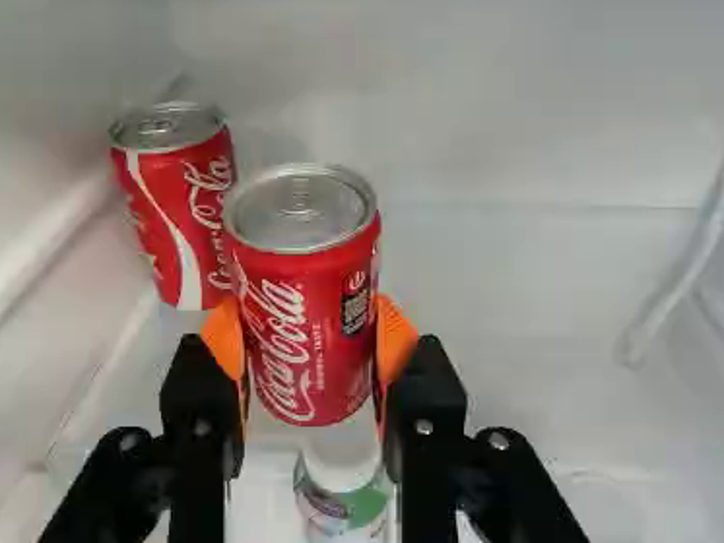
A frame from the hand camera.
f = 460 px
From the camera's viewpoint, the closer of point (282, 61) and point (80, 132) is point (80, 132).
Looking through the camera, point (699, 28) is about 27.7 cm away.
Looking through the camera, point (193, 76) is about 30.0 cm away.
